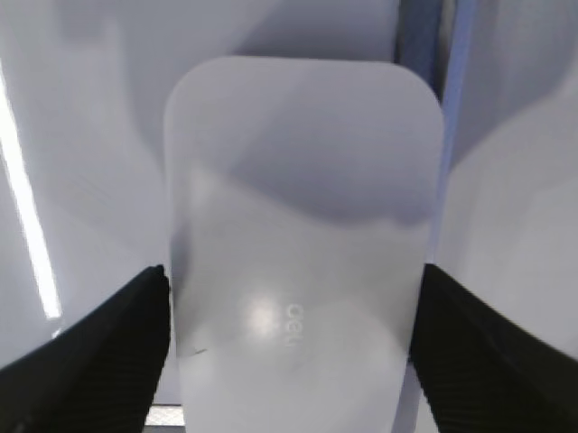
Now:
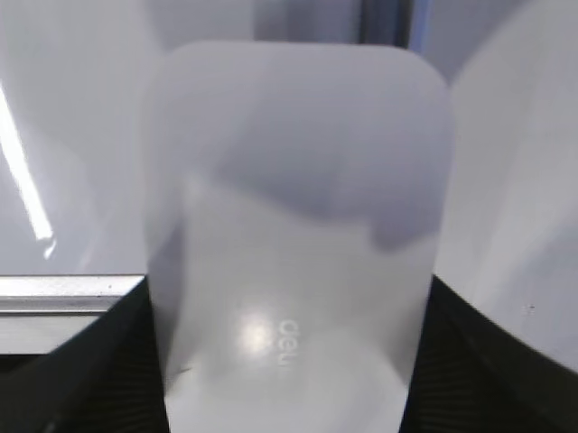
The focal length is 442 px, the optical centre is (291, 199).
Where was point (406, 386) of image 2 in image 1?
moved
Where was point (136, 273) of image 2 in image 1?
hidden
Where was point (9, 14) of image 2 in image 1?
[49, 158]
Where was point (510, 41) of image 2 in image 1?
[525, 183]
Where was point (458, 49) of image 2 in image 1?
[474, 189]
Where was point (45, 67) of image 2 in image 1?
[79, 203]
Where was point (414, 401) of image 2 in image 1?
on the gripper
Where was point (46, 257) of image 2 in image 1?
hidden
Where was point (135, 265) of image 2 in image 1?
hidden
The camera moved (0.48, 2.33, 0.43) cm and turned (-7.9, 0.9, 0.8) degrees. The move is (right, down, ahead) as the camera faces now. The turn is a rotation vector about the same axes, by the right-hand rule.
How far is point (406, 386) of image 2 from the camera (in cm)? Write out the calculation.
In image 1: it moved, so can't triangulate
Depth ≈ 10.8 cm
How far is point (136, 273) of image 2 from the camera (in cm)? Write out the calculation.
In image 1: hidden, so can't triangulate
Depth ≈ 18.1 cm
